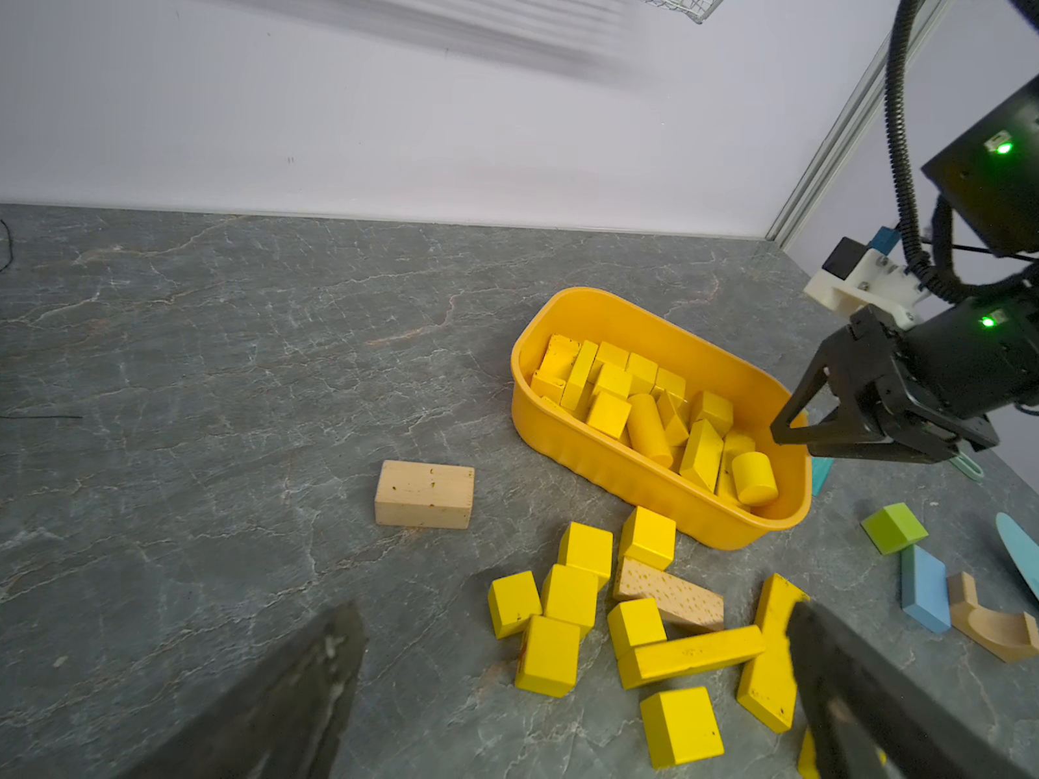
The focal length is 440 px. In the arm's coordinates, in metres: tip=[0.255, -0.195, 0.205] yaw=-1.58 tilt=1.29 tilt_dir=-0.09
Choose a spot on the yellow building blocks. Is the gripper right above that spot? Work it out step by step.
Yellow building blocks: at (678, 724)
Going straight down, the gripper lands at: (457, 770)
Gap right in the image ~ 0.110 m
Gap up in the image ~ 0.017 m
Image right, in the arm's axes = (cos(yaw), sin(yaw)) = (cos(-1.58), sin(-1.58)) = (-0.009, -1.000)
Image up, in the arm's axes = (-sin(yaw), cos(yaw)) = (1.000, -0.009)
Move = gap right * image right + gap up * image up = 0.110 * (-0.009, -1.000) + 0.017 * (1.000, -0.009) = (0.016, -0.110) m
Target = tip + move = (0.255, -0.195) + (0.016, -0.110) = (0.271, -0.305) m
Length of the move = sqrt(0.016**2 + (-0.110)**2) = 0.111 m
Lined up (within 0.02 m)? 0.111 >= 0.02, so no
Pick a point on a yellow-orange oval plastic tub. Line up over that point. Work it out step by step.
Yellow-orange oval plastic tub: at (608, 466)
Going straight down, the gripper lands at: (457, 770)
Gap right in the image ~ 0.077 m
Gap up in the image ~ 0.159 m
Image right, in the arm's axes = (cos(yaw), sin(yaw)) = (cos(-1.58), sin(-1.58)) = (-0.009, -1.000)
Image up, in the arm's axes = (-sin(yaw), cos(yaw)) = (1.000, -0.009)
Move = gap right * image right + gap up * image up = 0.077 * (-0.009, -1.000) + 0.159 * (1.000, -0.009) = (0.158, -0.078) m
Target = tip + move = (0.255, -0.195) + (0.158, -0.078) = (0.413, -0.273) m
Length of the move = sqrt(0.158**2 + (-0.078)**2) = 0.176 m
Lined up before the move (within 0.02 m)? 0.176 >= 0.02, so no
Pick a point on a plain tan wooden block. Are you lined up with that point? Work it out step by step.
Plain tan wooden block: at (669, 598)
Going straight down, the gripper lands at: (457, 770)
Gap right in the image ~ 0.123 m
Gap up in the image ~ 0.085 m
Image right, in the arm's axes = (cos(yaw), sin(yaw)) = (cos(-1.58), sin(-1.58)) = (-0.009, -1.000)
Image up, in the arm's axes = (-sin(yaw), cos(yaw)) = (1.000, -0.009)
Move = gap right * image right + gap up * image up = 0.123 * (-0.009, -1.000) + 0.085 * (1.000, -0.009) = (0.084, -0.124) m
Target = tip + move = (0.255, -0.195) + (0.084, -0.124) = (0.339, -0.319) m
Length of the move = sqrt(0.084**2 + (-0.124)**2) = 0.150 m
Lined up (within 0.02 m)? 0.150 >= 0.02, so no
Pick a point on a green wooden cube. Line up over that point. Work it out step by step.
Green wooden cube: at (894, 528)
Going straight down, the gripper lands at: (457, 770)
Gap right in the image ~ 0.341 m
Gap up in the image ~ 0.157 m
Image right, in the arm's axes = (cos(yaw), sin(yaw)) = (cos(-1.58), sin(-1.58)) = (-0.009, -1.000)
Image up, in the arm's axes = (-sin(yaw), cos(yaw)) = (1.000, -0.009)
Move = gap right * image right + gap up * image up = 0.341 * (-0.009, -1.000) + 0.157 * (1.000, -0.009) = (0.154, -0.342) m
Target = tip + move = (0.255, -0.195) + (0.154, -0.342) = (0.409, -0.537) m
Length of the move = sqrt(0.154**2 + (-0.342)**2) = 0.375 m
Lined up before the move (within 0.02 m)? 0.375 >= 0.02, so no
